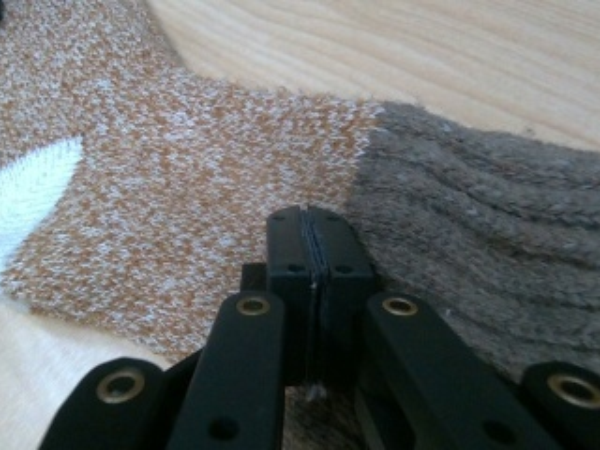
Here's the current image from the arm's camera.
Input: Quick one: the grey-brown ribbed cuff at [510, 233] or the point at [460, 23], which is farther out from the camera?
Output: the point at [460, 23]
